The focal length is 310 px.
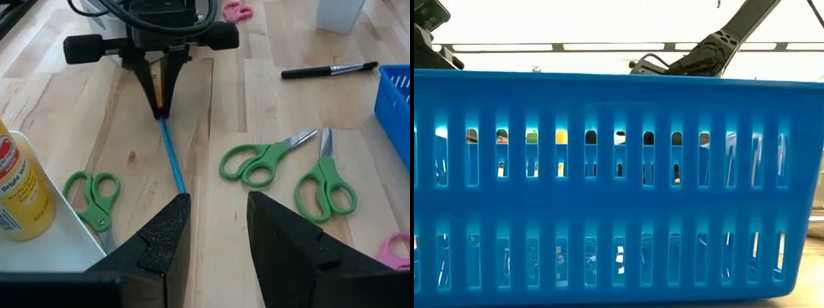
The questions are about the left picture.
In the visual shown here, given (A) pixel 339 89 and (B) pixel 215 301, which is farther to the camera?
(A) pixel 339 89

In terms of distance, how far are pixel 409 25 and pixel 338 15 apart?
5.49 inches

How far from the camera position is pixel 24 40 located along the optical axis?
505 mm

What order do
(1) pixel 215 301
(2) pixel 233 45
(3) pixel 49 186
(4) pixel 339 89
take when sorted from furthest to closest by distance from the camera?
(4) pixel 339 89, (2) pixel 233 45, (3) pixel 49 186, (1) pixel 215 301

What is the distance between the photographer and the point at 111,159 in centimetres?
33.8

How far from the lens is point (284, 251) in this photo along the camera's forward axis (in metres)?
0.07

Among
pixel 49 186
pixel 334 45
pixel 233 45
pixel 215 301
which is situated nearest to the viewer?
pixel 215 301

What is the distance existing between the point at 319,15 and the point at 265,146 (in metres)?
0.29

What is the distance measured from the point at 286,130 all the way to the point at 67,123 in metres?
0.26

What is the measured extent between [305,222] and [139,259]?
0.143 feet

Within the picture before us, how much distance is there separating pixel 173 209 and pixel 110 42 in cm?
30.3

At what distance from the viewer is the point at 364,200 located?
30.7 cm

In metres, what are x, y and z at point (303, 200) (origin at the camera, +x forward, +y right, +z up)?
(0.307, 0.095, -0.045)

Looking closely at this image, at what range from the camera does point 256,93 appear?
0.41 metres

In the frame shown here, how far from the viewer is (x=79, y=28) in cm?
52.9

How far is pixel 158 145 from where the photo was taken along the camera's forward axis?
352mm

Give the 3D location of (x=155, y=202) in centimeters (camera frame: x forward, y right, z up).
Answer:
(30.4, -4.8, -4.7)

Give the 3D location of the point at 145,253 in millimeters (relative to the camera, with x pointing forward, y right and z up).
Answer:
(64, -12, -21)

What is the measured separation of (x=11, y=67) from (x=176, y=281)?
50.2 cm

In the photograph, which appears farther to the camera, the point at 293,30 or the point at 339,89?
the point at 293,30

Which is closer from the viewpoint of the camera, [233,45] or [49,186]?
[49,186]

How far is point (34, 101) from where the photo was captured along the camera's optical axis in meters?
0.40

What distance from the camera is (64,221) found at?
282 millimetres
